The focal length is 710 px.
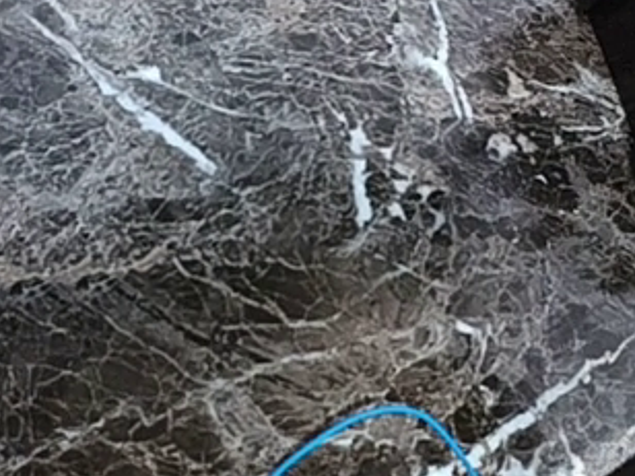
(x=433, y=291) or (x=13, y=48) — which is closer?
(x=13, y=48)

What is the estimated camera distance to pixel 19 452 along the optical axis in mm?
177

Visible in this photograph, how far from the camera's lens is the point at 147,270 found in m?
0.210

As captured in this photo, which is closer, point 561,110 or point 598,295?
point 598,295

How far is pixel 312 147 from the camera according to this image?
0.249m

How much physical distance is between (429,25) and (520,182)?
7.8cm

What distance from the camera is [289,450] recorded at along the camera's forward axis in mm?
207

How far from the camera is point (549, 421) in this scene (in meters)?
0.247

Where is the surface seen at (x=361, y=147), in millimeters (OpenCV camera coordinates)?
(16, -33, 257)

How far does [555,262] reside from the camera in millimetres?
274

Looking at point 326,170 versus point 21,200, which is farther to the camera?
point 326,170

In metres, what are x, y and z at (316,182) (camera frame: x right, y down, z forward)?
(0.000, -0.019, 0.244)

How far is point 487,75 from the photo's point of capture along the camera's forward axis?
297 millimetres

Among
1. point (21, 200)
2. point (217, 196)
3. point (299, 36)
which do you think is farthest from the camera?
point (299, 36)

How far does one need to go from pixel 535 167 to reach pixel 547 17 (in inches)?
3.70

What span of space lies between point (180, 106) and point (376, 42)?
0.090 metres

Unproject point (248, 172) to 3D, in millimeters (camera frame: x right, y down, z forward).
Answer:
(-23, -22, 235)

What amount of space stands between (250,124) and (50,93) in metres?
0.069

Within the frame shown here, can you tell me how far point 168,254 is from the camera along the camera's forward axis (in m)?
0.214

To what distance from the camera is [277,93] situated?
0.251 metres

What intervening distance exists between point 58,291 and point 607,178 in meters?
0.238

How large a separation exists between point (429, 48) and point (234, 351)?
0.511 ft

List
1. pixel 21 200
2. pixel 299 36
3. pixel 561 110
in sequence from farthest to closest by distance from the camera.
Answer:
pixel 561 110
pixel 299 36
pixel 21 200
